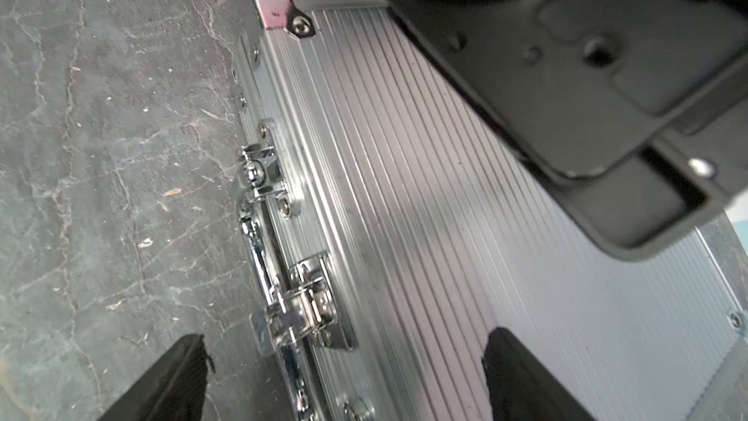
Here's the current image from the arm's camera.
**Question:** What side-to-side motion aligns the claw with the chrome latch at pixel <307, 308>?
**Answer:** My estimate is 1.1cm left.

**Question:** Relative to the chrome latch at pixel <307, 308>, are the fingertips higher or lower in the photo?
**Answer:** The fingertips are lower in the photo.

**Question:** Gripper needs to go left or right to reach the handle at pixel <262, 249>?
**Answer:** It's left for the handle at pixel <262, 249>.

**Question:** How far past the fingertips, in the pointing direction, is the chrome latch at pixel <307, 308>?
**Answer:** Something like 2.1cm.

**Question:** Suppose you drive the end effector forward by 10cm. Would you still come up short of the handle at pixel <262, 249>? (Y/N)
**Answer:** N

